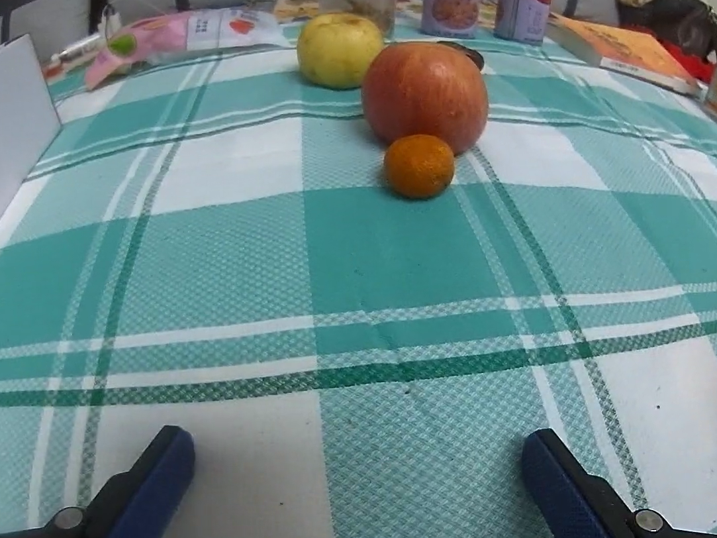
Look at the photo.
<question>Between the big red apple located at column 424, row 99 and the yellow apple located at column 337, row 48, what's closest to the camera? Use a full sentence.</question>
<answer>For the big red apple located at column 424, row 99 versus the yellow apple located at column 337, row 48, closer to the camera is the big red apple.</answer>
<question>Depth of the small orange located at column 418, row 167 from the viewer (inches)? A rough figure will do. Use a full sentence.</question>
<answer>Along the camera's viewing axis, the small orange located at column 418, row 167 is 6 inches out.</answer>
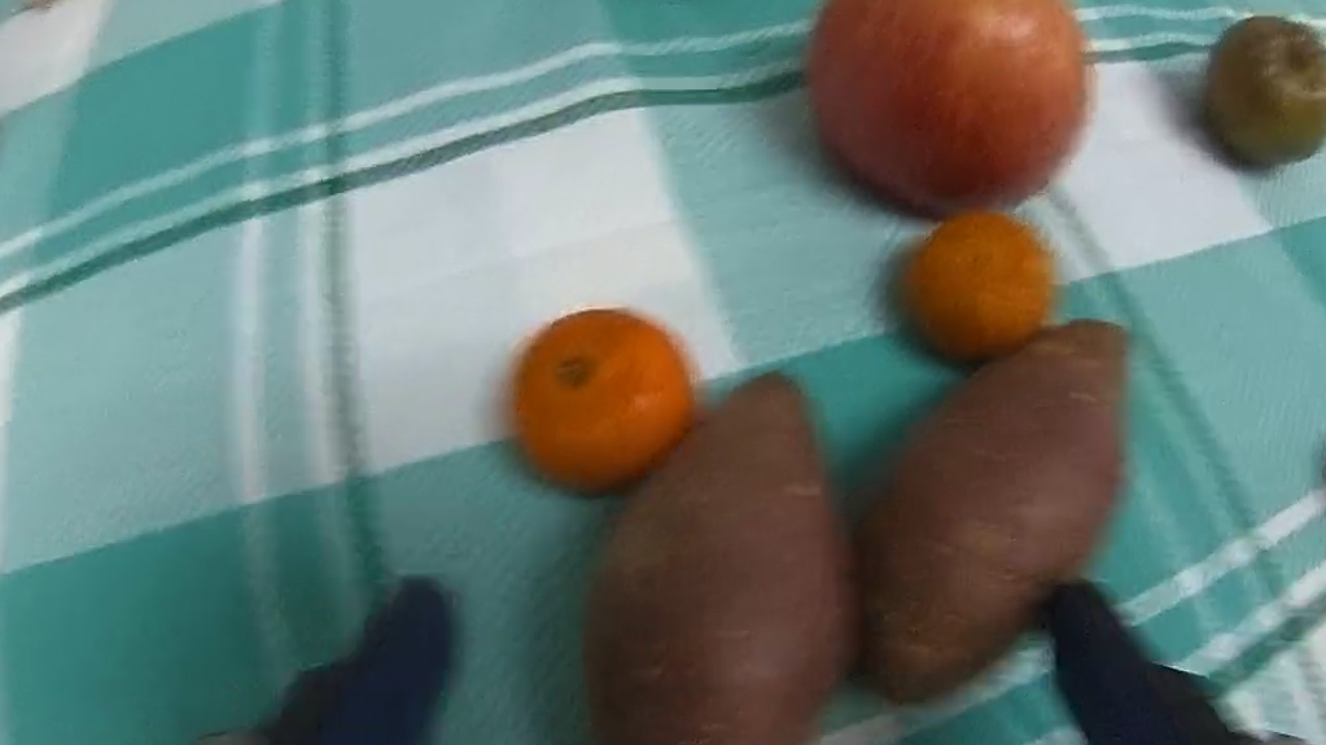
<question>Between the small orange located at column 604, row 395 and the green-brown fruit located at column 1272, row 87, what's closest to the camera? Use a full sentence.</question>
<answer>For the small orange located at column 604, row 395 versus the green-brown fruit located at column 1272, row 87, closer to the camera is the small orange.</answer>
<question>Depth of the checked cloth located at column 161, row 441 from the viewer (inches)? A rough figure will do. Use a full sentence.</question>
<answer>Along the camera's viewing axis, the checked cloth located at column 161, row 441 is 5 inches out.</answer>
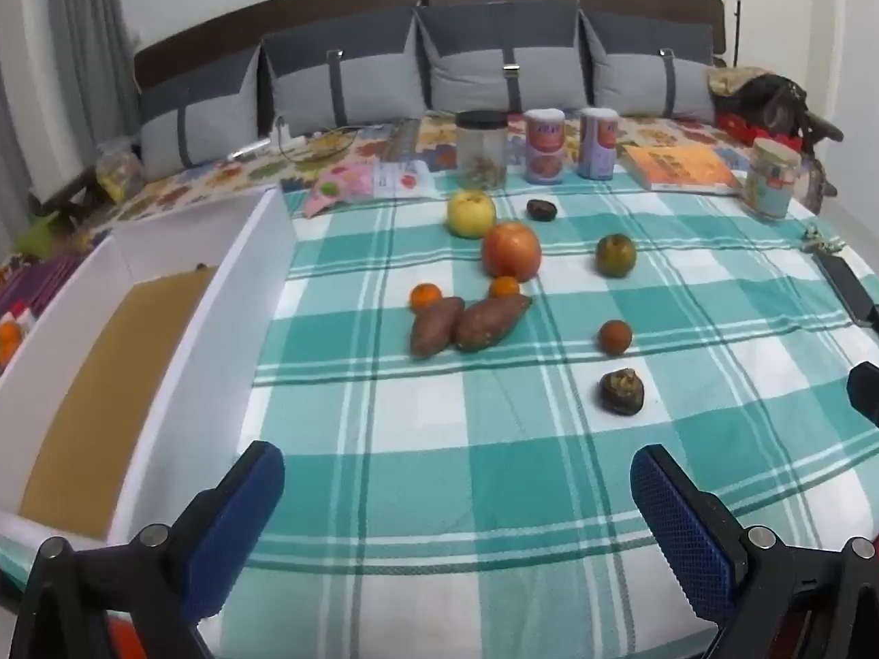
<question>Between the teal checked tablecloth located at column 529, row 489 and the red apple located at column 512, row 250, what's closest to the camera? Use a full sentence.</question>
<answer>For the teal checked tablecloth located at column 529, row 489 versus the red apple located at column 512, row 250, closer to the camera is the teal checked tablecloth.</answer>
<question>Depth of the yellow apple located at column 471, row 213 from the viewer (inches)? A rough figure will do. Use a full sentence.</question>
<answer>Along the camera's viewing axis, the yellow apple located at column 471, row 213 is 20 inches out.</answer>
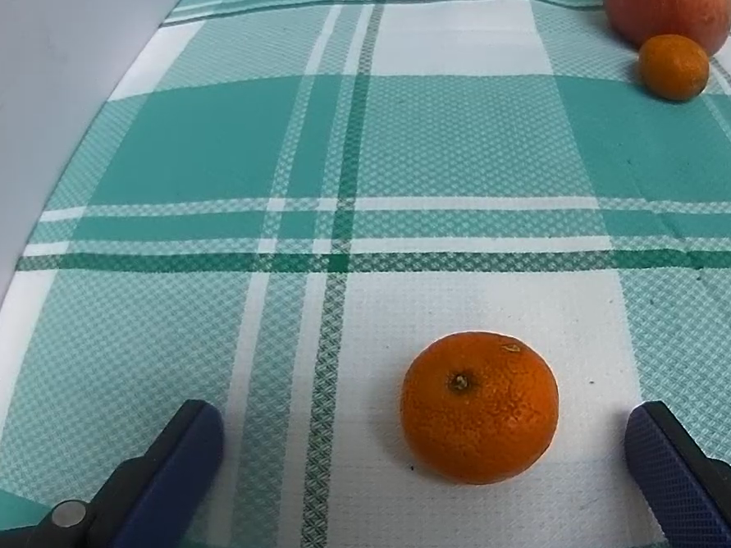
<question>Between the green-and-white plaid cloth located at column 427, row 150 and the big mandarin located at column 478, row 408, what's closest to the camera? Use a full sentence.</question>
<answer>For the green-and-white plaid cloth located at column 427, row 150 versus the big mandarin located at column 478, row 408, closer to the camera is the big mandarin.</answer>
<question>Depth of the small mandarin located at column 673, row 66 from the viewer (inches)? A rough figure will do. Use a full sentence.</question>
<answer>Along the camera's viewing axis, the small mandarin located at column 673, row 66 is 7 inches out.</answer>
